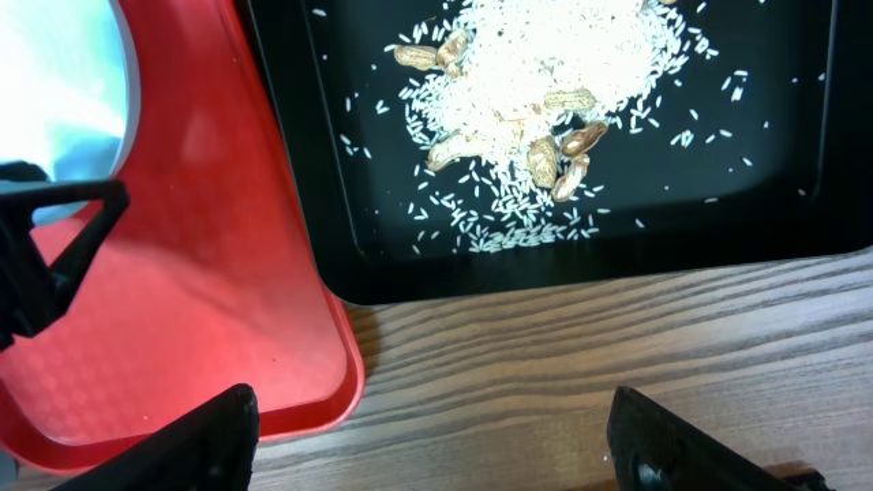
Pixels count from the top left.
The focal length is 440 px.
Report the horizontal and vertical correction that brings the gripper in line with the black tray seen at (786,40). Reply in plain English.
Jog 6.5 inches to the right and 2.9 inches up.

Along the approach vector, what's the offset from the TCP to the black tray? Reply in plain English.
6.1 inches.

